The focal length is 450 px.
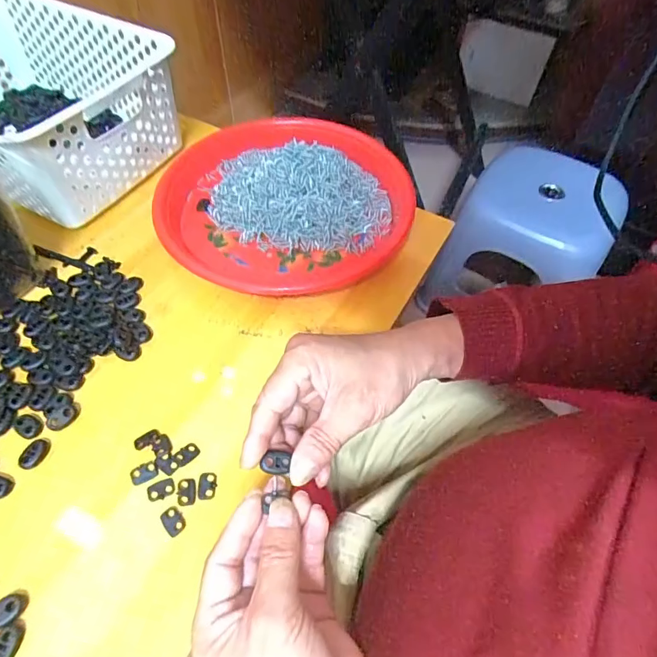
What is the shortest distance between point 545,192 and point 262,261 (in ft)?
2.141

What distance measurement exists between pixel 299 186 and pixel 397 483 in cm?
29.1

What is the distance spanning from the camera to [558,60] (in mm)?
1326

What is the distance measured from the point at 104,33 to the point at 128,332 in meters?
0.333

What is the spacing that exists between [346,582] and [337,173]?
365 mm

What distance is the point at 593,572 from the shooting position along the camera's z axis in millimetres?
197

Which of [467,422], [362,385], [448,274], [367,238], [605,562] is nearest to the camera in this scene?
[605,562]

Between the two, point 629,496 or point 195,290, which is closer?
point 629,496

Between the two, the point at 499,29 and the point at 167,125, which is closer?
the point at 167,125

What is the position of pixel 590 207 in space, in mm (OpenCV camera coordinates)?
(479, -222, 816)

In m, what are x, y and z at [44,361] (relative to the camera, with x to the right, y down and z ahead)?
(-0.231, 0.026, 0.362)

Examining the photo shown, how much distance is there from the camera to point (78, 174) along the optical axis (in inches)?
16.21

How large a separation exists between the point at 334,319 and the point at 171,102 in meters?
0.285

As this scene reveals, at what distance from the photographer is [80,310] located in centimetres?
39.0

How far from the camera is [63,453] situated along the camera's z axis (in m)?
0.330

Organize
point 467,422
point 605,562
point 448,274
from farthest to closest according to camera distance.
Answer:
point 448,274 > point 467,422 > point 605,562

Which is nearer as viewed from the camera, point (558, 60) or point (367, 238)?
point (367, 238)

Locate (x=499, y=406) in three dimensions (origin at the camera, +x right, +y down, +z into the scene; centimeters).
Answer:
(15.3, 7.0, 39.9)

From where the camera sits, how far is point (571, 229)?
799 mm

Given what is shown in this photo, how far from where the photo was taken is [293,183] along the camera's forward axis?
1.446ft

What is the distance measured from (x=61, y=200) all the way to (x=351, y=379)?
0.329 metres

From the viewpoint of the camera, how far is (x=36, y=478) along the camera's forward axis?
31.9cm

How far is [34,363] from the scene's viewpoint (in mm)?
362
